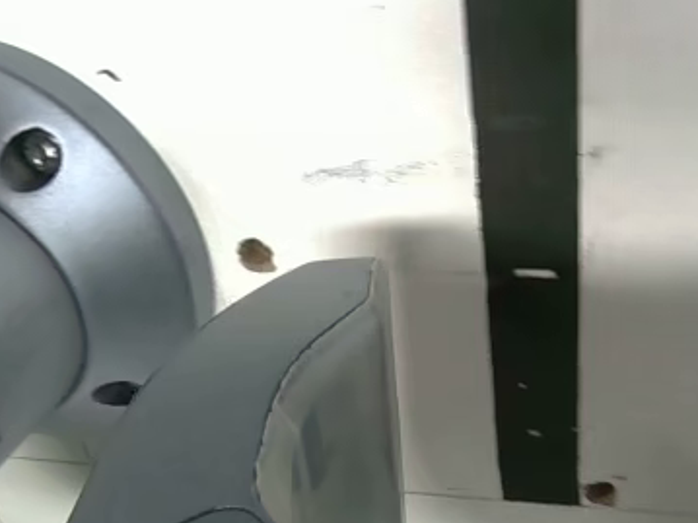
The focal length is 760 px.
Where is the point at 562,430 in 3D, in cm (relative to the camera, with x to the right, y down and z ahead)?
(5.1, 4.1, 17.8)

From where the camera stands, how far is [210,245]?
0.585 feet

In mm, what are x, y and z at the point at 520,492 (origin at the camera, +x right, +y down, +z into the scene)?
(44, 60, 191)

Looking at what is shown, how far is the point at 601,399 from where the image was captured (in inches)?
6.71

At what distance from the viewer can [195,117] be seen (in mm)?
163

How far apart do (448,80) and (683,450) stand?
101mm

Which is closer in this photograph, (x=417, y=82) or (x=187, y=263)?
(x=417, y=82)

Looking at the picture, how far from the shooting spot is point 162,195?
168 mm

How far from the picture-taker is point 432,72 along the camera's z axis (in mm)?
145

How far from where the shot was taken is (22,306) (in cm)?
15.2

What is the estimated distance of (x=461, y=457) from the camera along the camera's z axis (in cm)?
19.0

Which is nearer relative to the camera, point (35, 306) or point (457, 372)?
point (35, 306)

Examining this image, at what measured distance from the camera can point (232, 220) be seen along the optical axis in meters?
0.17

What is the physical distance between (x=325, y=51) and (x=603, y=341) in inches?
3.30

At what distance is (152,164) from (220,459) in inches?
3.99

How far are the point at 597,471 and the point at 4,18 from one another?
0.550 ft

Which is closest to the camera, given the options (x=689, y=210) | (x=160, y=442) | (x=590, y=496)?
(x=160, y=442)

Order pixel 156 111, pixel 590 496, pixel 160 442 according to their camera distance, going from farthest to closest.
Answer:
1. pixel 590 496
2. pixel 156 111
3. pixel 160 442

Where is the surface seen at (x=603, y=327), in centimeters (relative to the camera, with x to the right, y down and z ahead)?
(5.5, 1.4, 16.1)

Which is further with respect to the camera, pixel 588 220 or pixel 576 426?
pixel 576 426

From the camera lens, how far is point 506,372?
17.4 cm
